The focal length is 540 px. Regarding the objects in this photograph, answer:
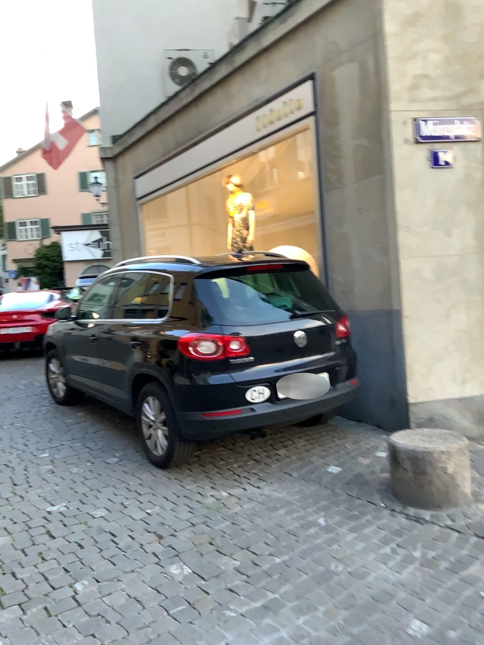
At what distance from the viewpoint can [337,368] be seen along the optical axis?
167 inches

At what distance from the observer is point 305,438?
15.4ft

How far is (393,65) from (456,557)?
3.76 meters

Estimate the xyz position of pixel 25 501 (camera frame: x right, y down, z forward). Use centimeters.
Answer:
(-141, 121, 350)

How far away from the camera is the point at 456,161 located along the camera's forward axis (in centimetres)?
457

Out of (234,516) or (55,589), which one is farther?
(234,516)

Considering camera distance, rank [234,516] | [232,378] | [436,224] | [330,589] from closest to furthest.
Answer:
[330,589], [234,516], [232,378], [436,224]

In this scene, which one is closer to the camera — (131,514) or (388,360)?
(131,514)

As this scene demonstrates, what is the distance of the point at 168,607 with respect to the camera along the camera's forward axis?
93.5 inches

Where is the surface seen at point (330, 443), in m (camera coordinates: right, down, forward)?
(0.76, 1.08, 4.54)

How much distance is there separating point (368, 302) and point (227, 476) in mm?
2080

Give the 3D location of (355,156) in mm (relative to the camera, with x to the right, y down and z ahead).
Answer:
(1065, -1482, 4992)

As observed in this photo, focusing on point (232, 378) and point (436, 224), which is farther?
point (436, 224)

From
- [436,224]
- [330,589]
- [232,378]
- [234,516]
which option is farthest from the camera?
[436,224]

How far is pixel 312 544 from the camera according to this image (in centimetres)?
293

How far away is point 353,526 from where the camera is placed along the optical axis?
314 centimetres

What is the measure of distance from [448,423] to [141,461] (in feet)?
8.29

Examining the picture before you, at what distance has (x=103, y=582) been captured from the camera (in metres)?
2.57

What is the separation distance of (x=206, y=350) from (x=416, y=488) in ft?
5.40

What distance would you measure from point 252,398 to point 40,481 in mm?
1633

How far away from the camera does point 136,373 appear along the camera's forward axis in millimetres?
4531

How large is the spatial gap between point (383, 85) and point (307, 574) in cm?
385

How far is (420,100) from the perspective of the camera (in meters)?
4.51
